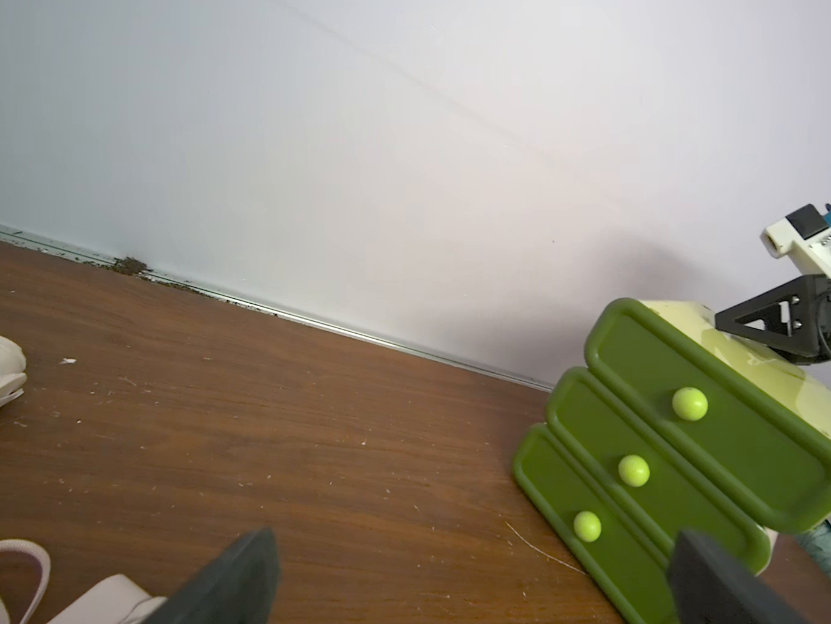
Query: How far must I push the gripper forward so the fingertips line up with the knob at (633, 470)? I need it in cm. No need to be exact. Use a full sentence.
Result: Projected onto the approach axis, the distance from the fingertips to the knob at (633, 470) comes to 19 cm.
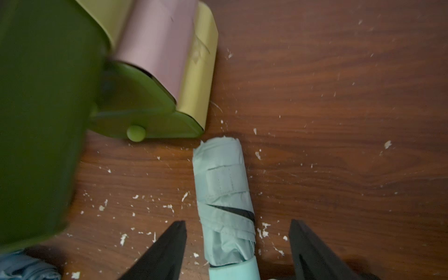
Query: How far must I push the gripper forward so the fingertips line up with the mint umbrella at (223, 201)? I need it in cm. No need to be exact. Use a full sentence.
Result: Projected onto the approach axis, the distance from the fingertips to the mint umbrella at (223, 201) comes to 7 cm.
